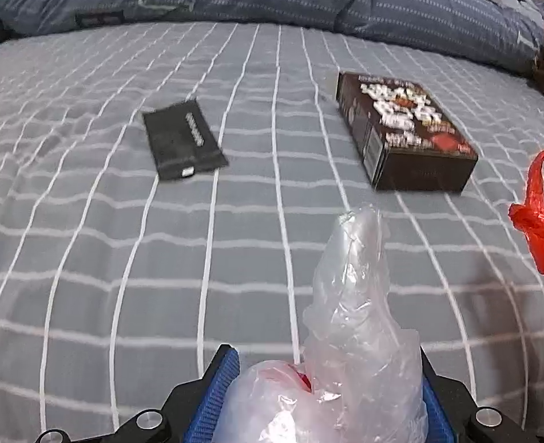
- Along the viewing direction, how far away is the spot at pixel (x=463, y=301)? Measure in inches.
- 7.4 inches
- distance the spot at pixel (x=167, y=149) and the spot at pixel (x=463, y=301)
Measure in inches.
- 10.2 inches
- The spot at pixel (x=111, y=112) nearer to the lens than the spot at pixel (x=505, y=436)? Write 1 for yes and 0 for no.
- 0
